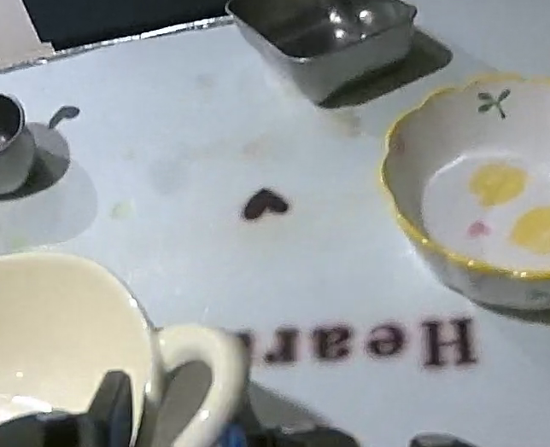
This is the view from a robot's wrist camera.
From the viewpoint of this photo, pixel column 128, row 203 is 0.408m away.
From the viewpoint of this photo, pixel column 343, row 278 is 0.328m away.
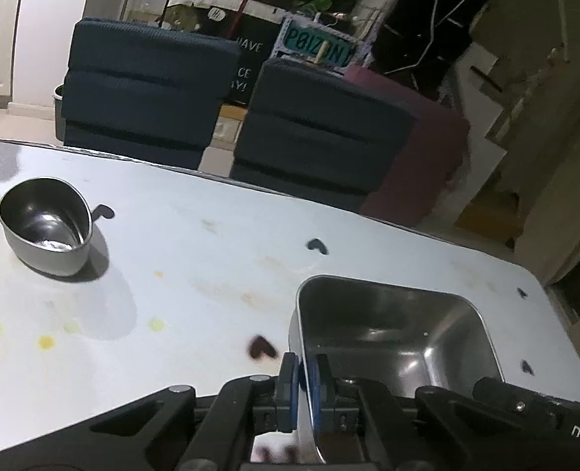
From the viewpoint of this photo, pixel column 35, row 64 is 1.419m away.
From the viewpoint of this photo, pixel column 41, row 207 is 0.298m away.
